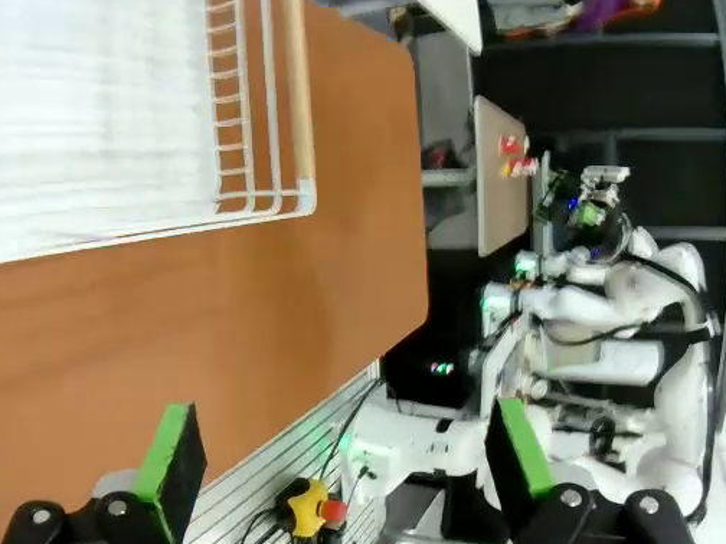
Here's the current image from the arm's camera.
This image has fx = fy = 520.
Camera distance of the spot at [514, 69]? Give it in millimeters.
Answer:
4400 mm
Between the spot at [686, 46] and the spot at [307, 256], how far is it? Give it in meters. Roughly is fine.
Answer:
4.50 m
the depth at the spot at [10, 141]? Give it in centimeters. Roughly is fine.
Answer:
32 cm
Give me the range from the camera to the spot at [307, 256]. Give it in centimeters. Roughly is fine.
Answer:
70 cm
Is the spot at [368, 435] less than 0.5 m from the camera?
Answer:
No
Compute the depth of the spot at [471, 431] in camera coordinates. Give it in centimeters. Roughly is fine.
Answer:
98 cm
